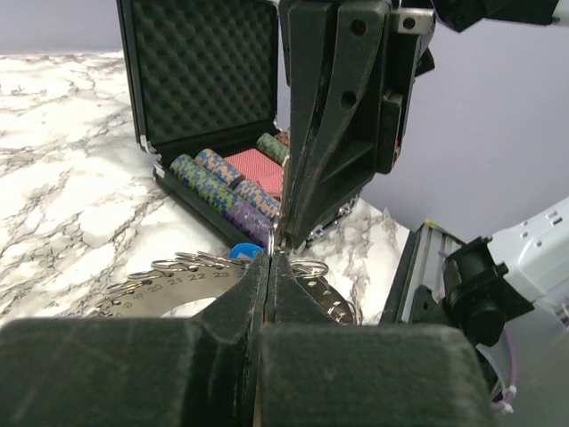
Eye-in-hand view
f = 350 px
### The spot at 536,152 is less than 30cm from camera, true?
no

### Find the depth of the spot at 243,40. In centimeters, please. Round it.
about 56cm

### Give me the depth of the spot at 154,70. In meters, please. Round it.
about 0.44m

